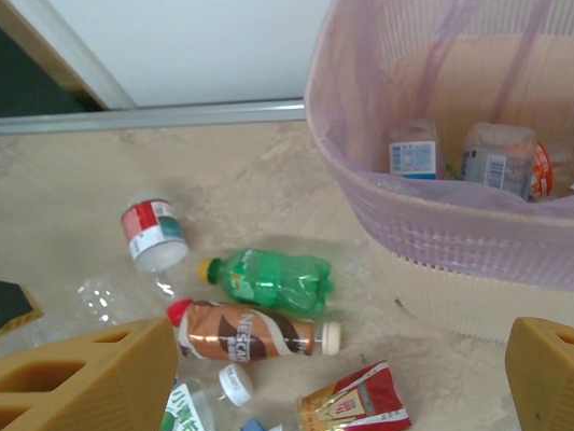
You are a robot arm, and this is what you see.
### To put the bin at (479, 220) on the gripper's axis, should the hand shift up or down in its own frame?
down

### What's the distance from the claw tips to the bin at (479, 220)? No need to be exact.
10 centimetres

